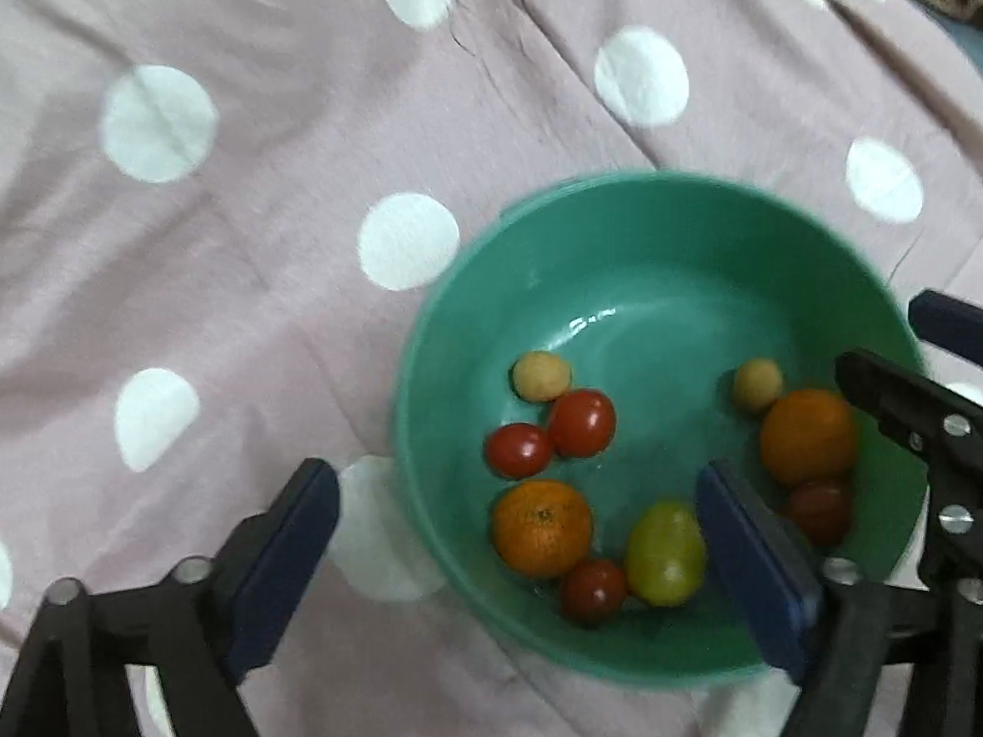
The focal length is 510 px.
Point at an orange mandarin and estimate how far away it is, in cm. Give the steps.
Pixel: (543, 528)
Edges: (490, 530), (594, 530)
Apparent span = 594 − 490 = 104 px
Actual span ≈ 4.2 cm
Distance from the camera = focal length × actual span / apparent span = 510 × 4.2 / 104 = 20.6 cm
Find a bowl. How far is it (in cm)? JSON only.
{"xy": [455, 302], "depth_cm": 20.6}
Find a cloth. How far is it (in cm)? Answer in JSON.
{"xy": [322, 60], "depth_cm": 27.2}
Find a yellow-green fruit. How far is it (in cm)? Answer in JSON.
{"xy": [664, 554], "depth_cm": 18.0}
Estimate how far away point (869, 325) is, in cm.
18.7
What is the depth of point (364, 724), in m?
0.18
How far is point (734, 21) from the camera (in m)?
0.30
